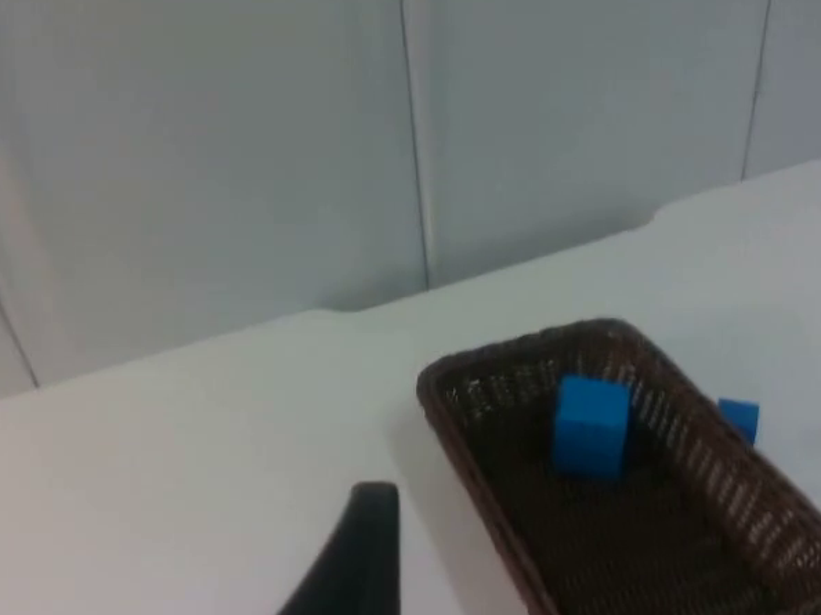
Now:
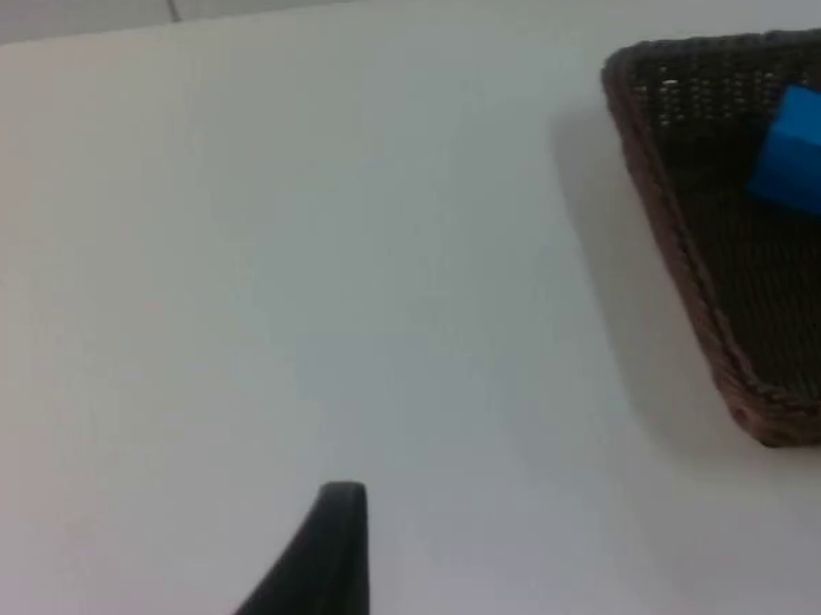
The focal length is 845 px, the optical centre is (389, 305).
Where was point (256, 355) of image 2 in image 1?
out of view
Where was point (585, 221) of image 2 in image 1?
[430, 515]
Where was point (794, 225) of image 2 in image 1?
[597, 489]
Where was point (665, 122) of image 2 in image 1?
[478, 414]
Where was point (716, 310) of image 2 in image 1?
[542, 595]
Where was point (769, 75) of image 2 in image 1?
[549, 363]
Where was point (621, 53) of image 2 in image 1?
[429, 370]
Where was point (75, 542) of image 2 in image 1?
out of view
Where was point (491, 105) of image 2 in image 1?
[333, 417]
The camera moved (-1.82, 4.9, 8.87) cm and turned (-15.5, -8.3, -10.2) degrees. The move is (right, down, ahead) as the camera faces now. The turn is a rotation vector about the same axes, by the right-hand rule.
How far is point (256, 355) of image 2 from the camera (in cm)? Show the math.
In image 1: out of view, so can't triangulate
Estimated depth ≈ 49.4 cm
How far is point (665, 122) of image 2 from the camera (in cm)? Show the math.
In image 1: (478, 414)
Lens distortion: small
Corrected for the turn = (478, 414) rotated by (15.5, 8.3, 10.2) degrees = (604, 210)
Shift in y = 210 - 122 = 88 px
Pixels from centre = 210 - 305 = -95 px
Depth = (focal length × move down - pixels from centre × move ahead) / shift = (845 × 4.9 - (-95) × 8.87) / 88 = (4140.5 - (-842.65)) / 88 = 4983.15 / 88 = 56.6 cm
